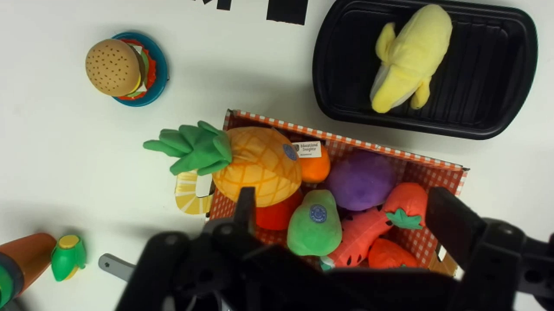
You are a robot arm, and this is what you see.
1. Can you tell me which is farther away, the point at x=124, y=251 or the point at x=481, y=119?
The point at x=124, y=251.
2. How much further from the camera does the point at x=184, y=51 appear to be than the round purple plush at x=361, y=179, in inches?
Approx. 2.2 inches.
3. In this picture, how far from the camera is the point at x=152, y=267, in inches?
Approx. 3.7 inches.
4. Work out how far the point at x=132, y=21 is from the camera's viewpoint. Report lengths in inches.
Approx. 17.0 inches.
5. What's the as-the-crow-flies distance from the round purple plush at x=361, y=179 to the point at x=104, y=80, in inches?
Approx. 13.1 inches.
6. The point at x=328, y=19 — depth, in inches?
Approx. 15.1 inches.
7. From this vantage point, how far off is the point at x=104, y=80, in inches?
Approx. 15.2 inches.
